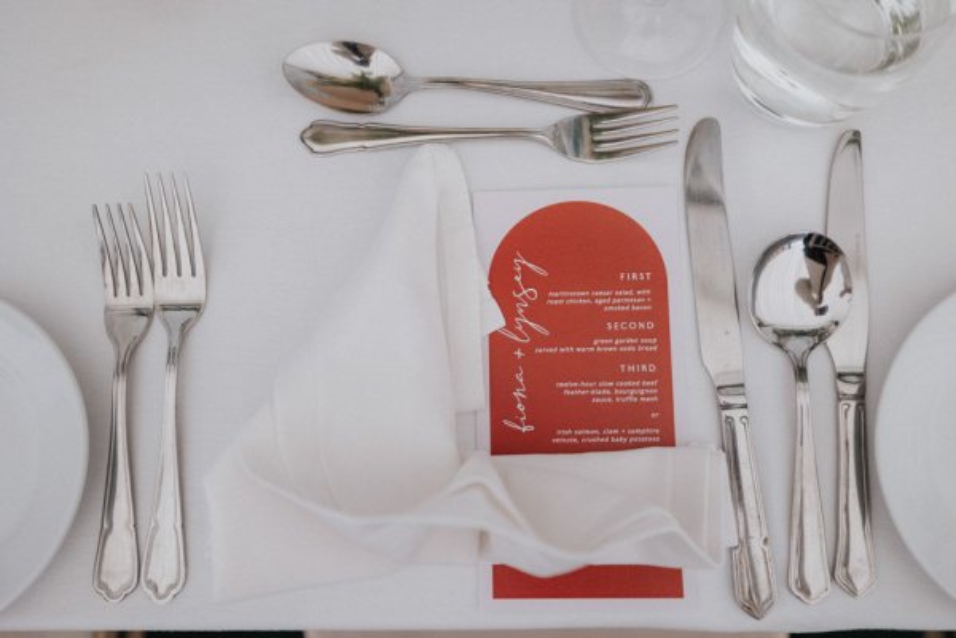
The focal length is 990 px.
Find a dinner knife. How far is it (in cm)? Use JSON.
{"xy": [727, 358], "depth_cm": 46.6}
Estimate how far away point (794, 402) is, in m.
0.461
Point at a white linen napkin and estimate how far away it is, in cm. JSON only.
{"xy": [402, 444], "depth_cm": 44.1}
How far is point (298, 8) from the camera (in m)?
0.522
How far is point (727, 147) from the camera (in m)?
0.492
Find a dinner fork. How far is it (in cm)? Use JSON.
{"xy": [176, 319], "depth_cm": 47.9}
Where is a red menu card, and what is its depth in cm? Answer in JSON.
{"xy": [582, 364], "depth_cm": 47.0}
